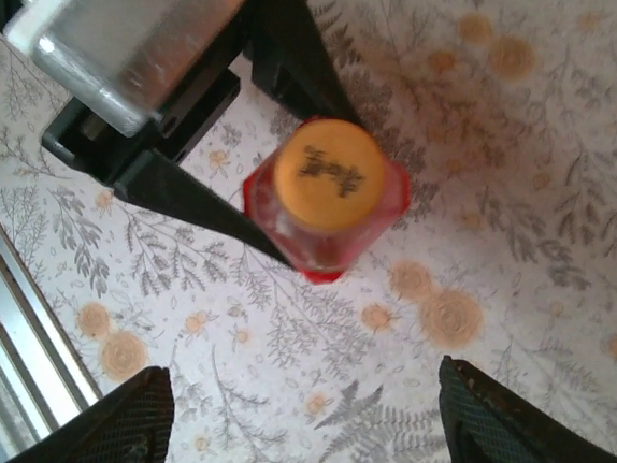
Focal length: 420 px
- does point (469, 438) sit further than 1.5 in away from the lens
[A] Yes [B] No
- [A] Yes
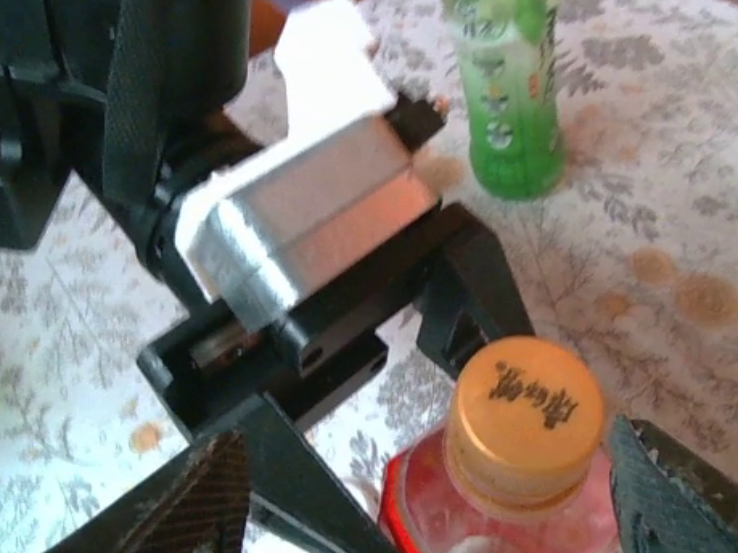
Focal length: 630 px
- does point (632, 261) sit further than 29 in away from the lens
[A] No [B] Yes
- [A] No
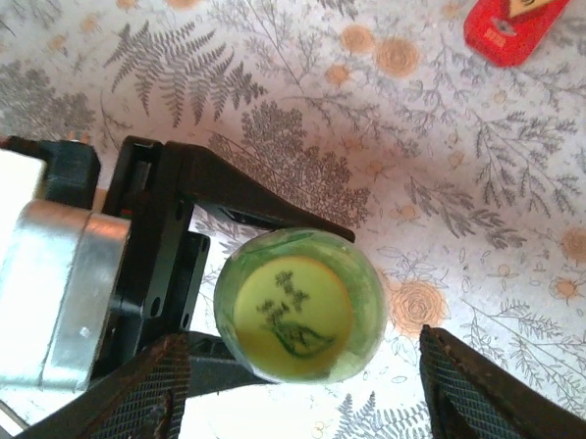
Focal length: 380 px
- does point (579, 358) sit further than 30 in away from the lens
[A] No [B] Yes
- [A] No
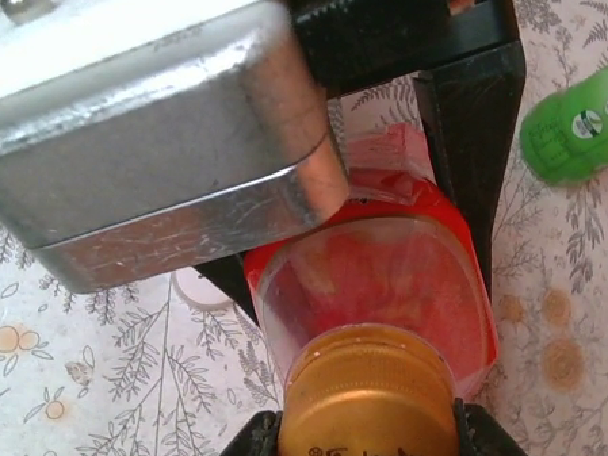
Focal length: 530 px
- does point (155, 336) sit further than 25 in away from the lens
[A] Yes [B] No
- [B] No
